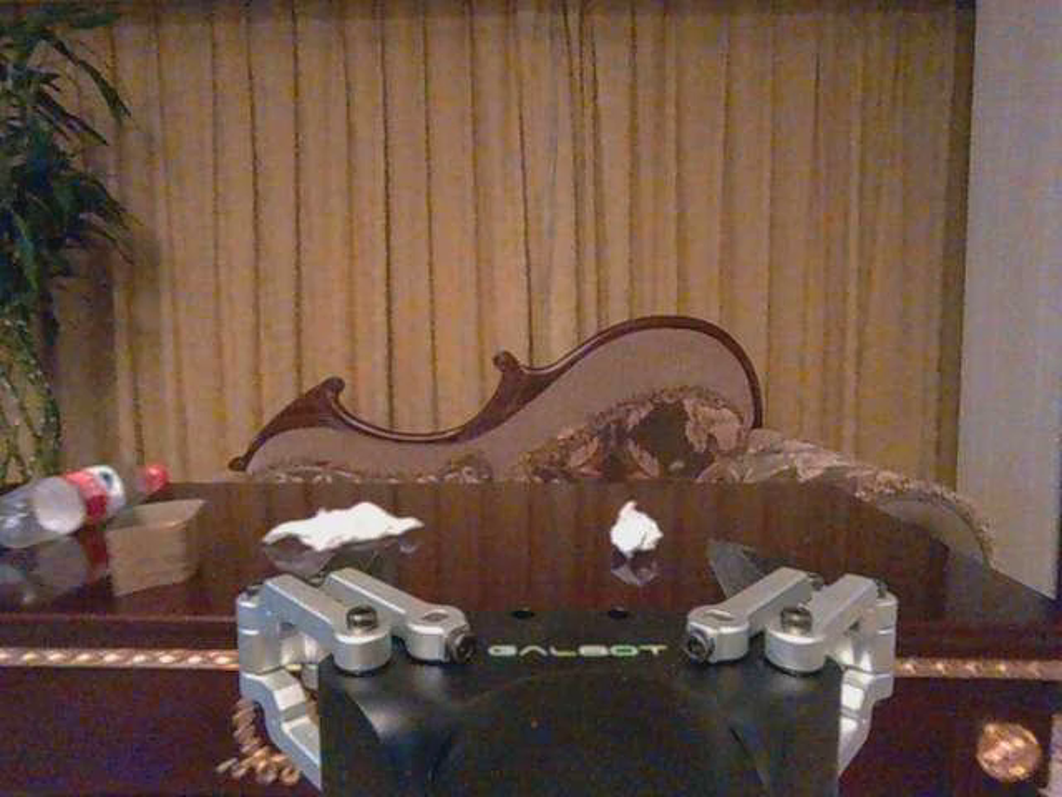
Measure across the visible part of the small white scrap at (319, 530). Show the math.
Real size ≈ 12.8 cm
Edge pixels: (264, 542), (393, 515)
Size in pixels = √((393 - 264)² + (542 - 515)²) = 132 px
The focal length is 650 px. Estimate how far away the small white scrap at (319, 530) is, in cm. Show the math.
Depth = focal length × real size / size in pixels = 650 × 12.8 / 132 = 63.0 cm
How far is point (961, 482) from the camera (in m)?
2.181
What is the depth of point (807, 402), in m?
2.610
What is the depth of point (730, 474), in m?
1.504
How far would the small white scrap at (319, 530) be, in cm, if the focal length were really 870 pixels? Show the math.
Depth = focal length × real size / size in pixels = 870 × 12.8 / 132 = 84.4 cm
